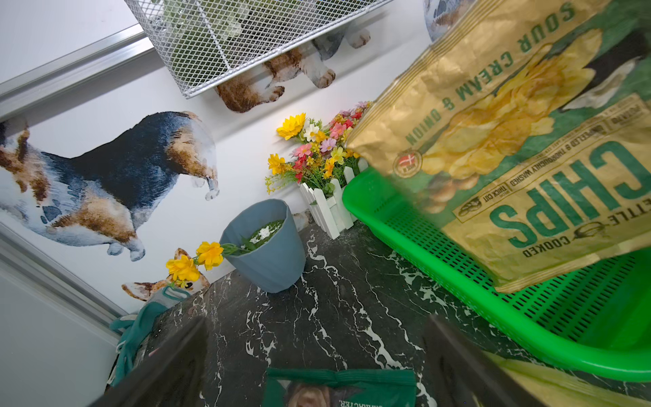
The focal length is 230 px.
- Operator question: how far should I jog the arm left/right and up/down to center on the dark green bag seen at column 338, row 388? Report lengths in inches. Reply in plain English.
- In the wrist camera view, aligning the jaws with the dark green bag seen at column 338, row 388 takes a move of 0.9 inches right and 8.6 inches down.
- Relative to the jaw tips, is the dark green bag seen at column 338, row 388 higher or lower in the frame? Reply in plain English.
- In the frame, the dark green bag seen at column 338, row 388 appears lower than the jaw tips.
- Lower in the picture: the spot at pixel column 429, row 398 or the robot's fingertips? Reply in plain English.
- In the picture, the spot at pixel column 429, row 398 appears lower than the robot's fingertips.
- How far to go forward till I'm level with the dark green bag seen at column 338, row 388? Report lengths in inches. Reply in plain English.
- Measured along the approach axis, the fingertips are short of the dark green bag seen at column 338, row 388 by 3.2 inches.
